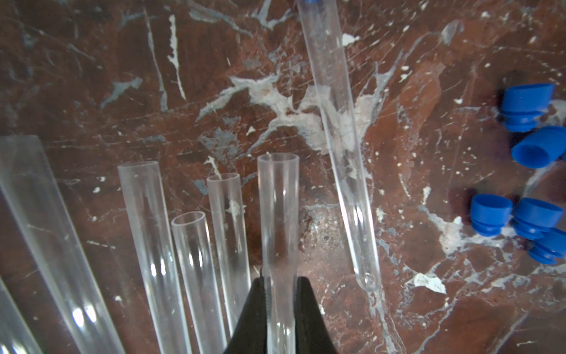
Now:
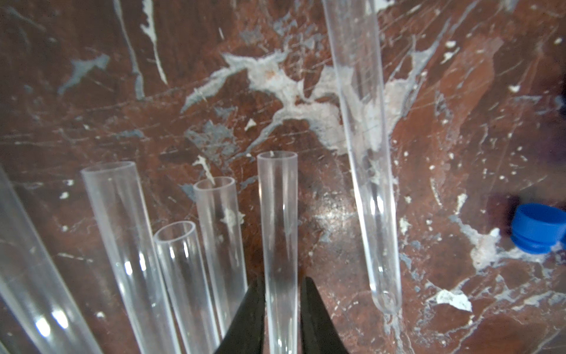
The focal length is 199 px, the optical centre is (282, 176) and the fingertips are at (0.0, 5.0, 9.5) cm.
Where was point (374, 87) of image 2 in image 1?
[347, 101]
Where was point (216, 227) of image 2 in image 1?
[223, 216]
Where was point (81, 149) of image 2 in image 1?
[114, 151]
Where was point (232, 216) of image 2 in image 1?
[236, 207]
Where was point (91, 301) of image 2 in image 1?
[111, 285]
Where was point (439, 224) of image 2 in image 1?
[409, 213]
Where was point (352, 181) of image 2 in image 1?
[333, 176]
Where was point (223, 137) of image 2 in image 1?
[228, 141]
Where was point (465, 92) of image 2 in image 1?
[420, 104]
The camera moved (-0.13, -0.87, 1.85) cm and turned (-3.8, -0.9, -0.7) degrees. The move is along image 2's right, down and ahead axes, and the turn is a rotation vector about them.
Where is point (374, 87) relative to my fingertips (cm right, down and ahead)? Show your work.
In image 1: (347, 101)
Lens distortion: small
Corrected for the turn = (347, 101) rotated by (3.8, 0.9, 0.7) degrees = (353, 86)
Disparity in x = 353 − 374 = -21 px
Pixels from centre = 353 − 282 = 71 px
Depth = (focal length × move right − pixels from centre × move ahead) ÷ disparity = (199 × (-0.13) − 71 × 1.85) ÷ (-21) = (-25.87 − 131.35) ÷ (-21) = -157.22 ÷ (-21) = 7.5 cm
Right of the camera ≈ 3.5 cm
Down from the camera ≈ -3.1 cm
From the fingertips = (right, down, depth) − fingertips = (3.5, -3.1, 7.5) − (0.0, 5.0, 9.5) = (3.5, -8.1, -2.0) cm
Between the fingers? no
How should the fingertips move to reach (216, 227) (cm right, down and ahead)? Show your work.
In image 1: (223, 216)
Lens distortion: small
Corrected for the turn = (223, 216) rotated by (3.8, 0.9, 0.7) degrees = (227, 202)
Disparity in y = 202 − 227 = -25 px
Pixels from centre = 202 − 176 = 26 px
Depth = (focal length × move down − pixels from centre × move ahead) ÷ disparity = (199 × (-0.87) − 26 × 1.85) ÷ (-25) = (-173.13 − 48.1) ÷ (-25) = -221.23 ÷ (-25) = 8.8 cm
Right of the camera ≈ -2.9 cm
Down from the camera ≈ 2.1 cm
From the fingertips = (right, down, depth) − fingertips = (-2.9, 2.1, 8.8) − (0.0, 5.0, 9.5) = (-2.9, -2.9, -0.7) cm
Between the fingers? no
